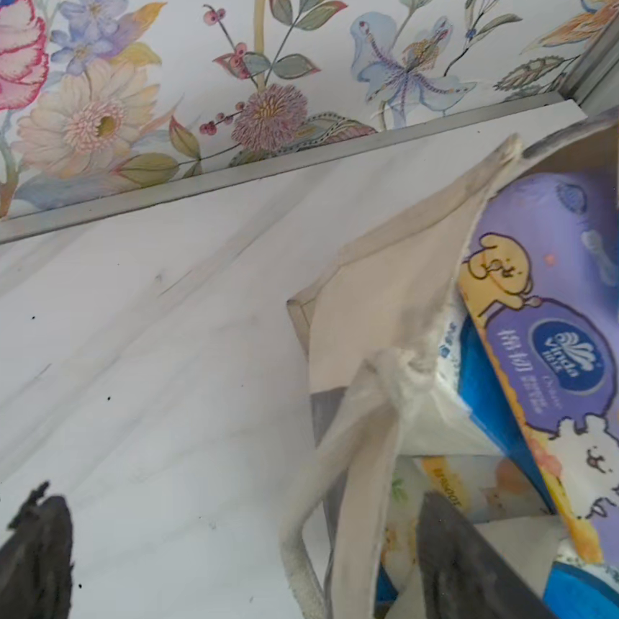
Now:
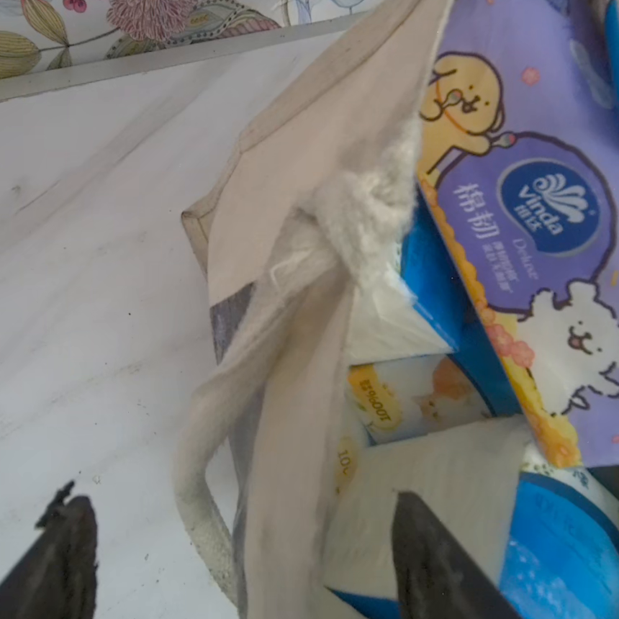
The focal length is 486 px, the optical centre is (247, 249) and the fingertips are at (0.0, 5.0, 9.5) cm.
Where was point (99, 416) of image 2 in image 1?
[217, 470]
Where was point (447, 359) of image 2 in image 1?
[506, 460]
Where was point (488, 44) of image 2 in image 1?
[519, 232]
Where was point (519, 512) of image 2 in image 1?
[549, 592]
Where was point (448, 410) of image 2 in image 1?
[510, 503]
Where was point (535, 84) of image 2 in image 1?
[554, 265]
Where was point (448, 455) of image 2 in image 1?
[504, 541]
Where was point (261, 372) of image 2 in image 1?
[345, 460]
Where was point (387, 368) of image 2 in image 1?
[456, 461]
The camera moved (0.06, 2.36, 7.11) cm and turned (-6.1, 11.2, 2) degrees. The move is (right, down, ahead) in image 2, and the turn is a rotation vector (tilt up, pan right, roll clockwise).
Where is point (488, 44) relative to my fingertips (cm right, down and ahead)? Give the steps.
Same point in image 1: (519, 232)
Lens distortion: small, but non-square pixels can throw off triangulation
Depth by eye ≈ 13.6 cm
Right of the camera ≈ 6.8 cm
Down from the camera ≈ -5.4 cm
Offset = (right, down, depth) − fingertips = (6.8, -5.4, 13.6) − (0.0, 5.0, 9.5) = (6.8, -10.4, 4.1) cm
Between the fingers? no
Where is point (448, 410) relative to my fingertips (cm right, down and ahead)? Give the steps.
Same point in image 1: (510, 503)
Lens distortion: small
With the camera's turn undone = (510, 503) rotated by (6.1, -11.2, -2) degrees = (396, 417)
Parallax in x = 396 − 448 = -52 px
Pixels from centre = 396 − 247 = 149 px
Depth = (focal length × move right − pixels from centre × move ahead) ÷ parallax = (486 × 0.06 − 149 × 7.11) ÷ (-52) = (29.16 − 1059.39) ÷ (-52) = -1030.23 ÷ (-52) = 19.8 cm
Right of the camera ≈ 8.2 cm
Down from the camera ≈ 6.2 cm
Offset = (right, down, depth) − fingertips = (8.2, 6.2, 19.8) − (0.0, 5.0, 9.5) = (8.2, 1.2, 10.3) cm
Between the fingers? no
